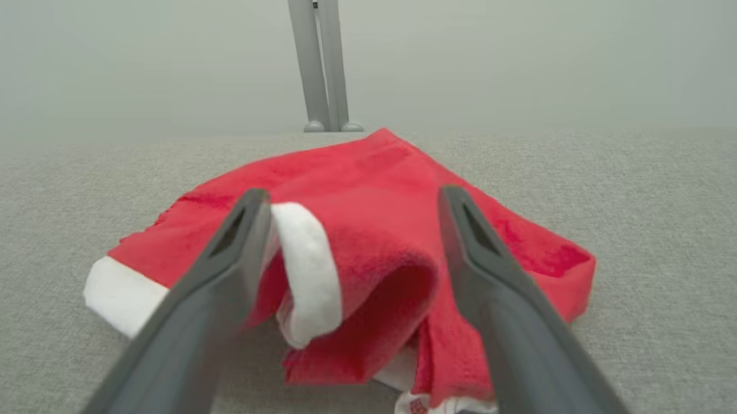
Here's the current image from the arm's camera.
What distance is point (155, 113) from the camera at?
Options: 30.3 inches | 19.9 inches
30.3 inches
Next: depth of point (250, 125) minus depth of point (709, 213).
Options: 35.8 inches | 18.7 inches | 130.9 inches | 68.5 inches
18.7 inches
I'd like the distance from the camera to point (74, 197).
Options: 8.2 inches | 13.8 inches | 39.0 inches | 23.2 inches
13.8 inches
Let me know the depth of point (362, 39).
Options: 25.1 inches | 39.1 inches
25.1 inches
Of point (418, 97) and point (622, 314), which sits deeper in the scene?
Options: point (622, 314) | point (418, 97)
point (418, 97)
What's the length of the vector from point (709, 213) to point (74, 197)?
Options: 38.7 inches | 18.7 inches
18.7 inches
